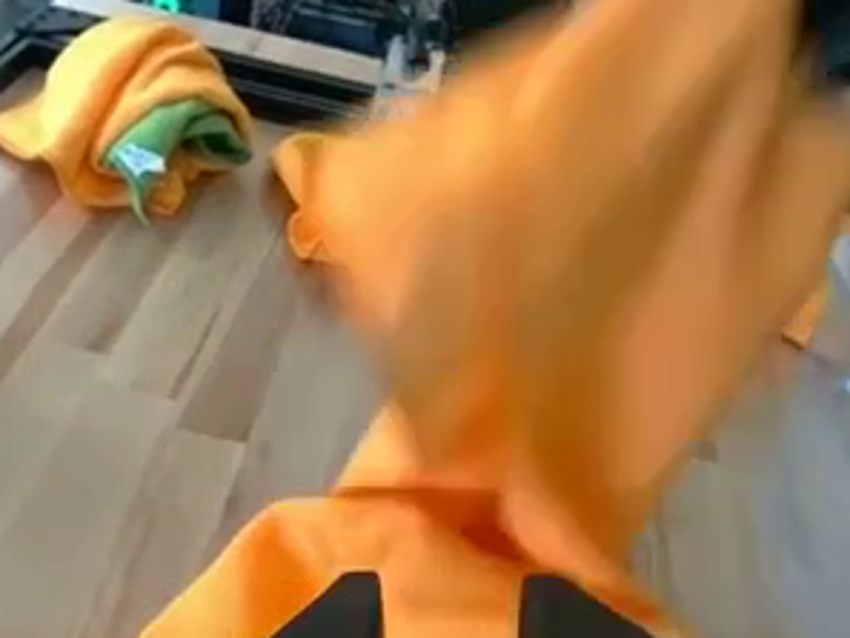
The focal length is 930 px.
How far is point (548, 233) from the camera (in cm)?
22.9
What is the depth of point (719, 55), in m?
0.217
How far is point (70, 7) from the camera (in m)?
0.816
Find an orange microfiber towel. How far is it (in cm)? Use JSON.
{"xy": [135, 124], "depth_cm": 60.2}
